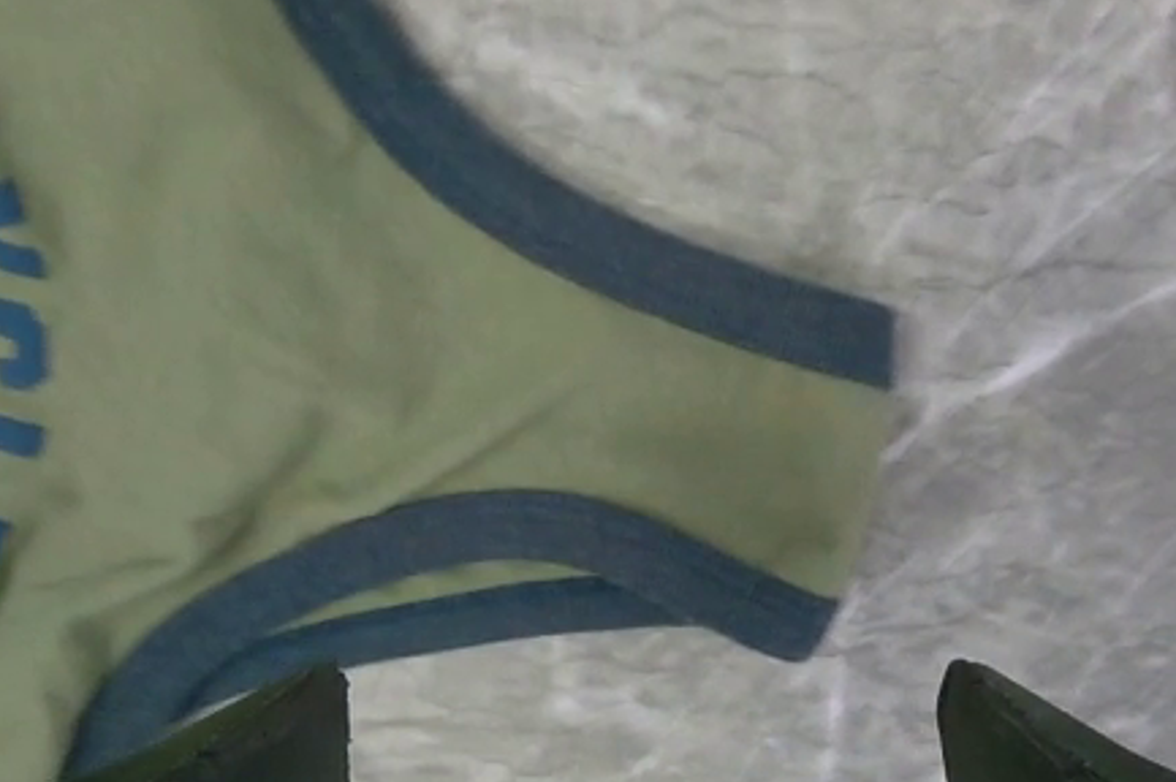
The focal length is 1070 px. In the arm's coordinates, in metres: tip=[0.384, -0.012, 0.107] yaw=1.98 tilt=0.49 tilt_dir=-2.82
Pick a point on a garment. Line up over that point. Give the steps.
Garment: at (215, 376)
Going straight down, the gripper lands at: (645, 477)
Error right in the image ≈ -0.090 m
Error up in the image ≈ 0.024 m
Image right, in the arm's axes = (cos(yaw), sin(yaw)) = (cos(1.98), sin(1.98)) = (-0.398, 0.917)
Image up, in the arm's axes = (-sin(yaw), cos(yaw)) = (-0.917, -0.398)
Move = error right × image right + error up × image up = -0.090 × (-0.398, 0.917) + 0.024 × (-0.917, -0.398) = (0.014, -0.092) m
New position = tip + move = (0.384, -0.012) + (0.014, -0.092) = (0.398, -0.104) m
Distance to move = √(0.014² + (-0.092)²) = 0.093 m
Lined up already (within 0.02 m)? 0.093 ≥ 0.02, so no
